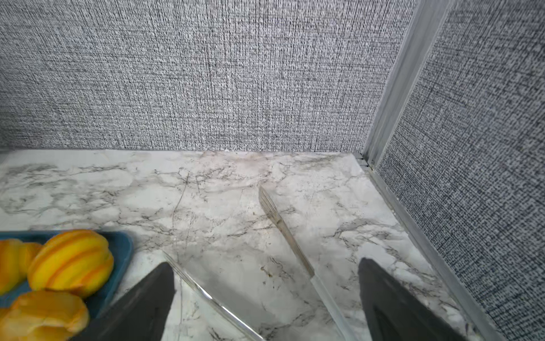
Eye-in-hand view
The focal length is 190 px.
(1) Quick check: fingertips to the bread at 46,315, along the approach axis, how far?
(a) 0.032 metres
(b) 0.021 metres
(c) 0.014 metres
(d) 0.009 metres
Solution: (a)
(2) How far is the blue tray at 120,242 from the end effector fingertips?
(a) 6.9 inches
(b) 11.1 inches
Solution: (b)
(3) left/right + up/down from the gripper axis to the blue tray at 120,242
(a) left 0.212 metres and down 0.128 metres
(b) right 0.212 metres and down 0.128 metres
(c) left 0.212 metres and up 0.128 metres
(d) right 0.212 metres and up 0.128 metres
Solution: (a)
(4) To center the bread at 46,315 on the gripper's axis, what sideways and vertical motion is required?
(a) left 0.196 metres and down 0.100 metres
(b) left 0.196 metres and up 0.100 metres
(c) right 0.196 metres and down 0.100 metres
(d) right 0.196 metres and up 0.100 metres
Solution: (a)
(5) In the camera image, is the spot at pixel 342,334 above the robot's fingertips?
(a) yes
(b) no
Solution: (b)
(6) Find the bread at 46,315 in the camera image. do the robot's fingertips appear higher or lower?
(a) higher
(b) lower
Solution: (a)
